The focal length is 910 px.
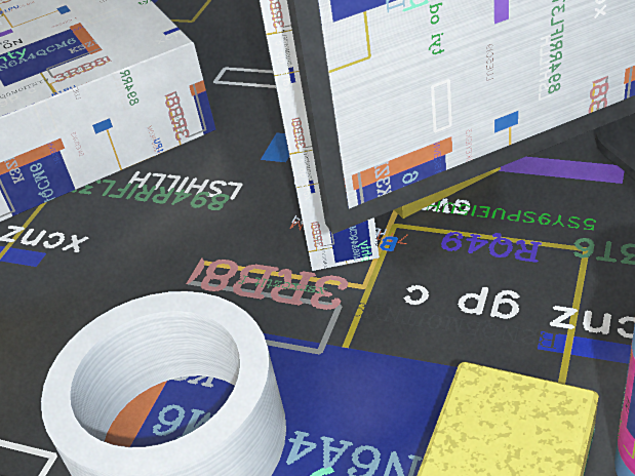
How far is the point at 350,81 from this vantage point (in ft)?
1.156

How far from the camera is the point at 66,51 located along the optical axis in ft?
1.916

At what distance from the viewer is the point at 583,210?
1.672ft

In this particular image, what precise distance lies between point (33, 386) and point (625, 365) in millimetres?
295

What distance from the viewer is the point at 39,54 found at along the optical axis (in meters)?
0.586

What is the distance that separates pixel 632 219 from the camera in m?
0.499

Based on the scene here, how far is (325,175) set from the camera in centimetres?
37.6

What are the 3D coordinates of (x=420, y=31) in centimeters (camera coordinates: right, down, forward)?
(4.0, -8.0, 35.2)

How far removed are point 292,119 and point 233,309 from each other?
95 mm

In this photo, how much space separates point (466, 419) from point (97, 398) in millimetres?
173

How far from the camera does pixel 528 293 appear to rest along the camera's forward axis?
18.46 inches

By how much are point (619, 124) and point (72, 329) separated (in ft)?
1.118

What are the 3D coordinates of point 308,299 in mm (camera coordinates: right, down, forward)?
(-5, 33, 488)

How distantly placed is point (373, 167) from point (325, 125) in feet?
0.112

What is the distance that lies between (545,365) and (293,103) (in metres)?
0.173

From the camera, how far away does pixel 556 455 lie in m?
0.364

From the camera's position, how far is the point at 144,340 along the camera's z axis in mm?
436

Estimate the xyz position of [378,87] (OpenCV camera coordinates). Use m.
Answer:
(0.024, -0.060, 0.360)
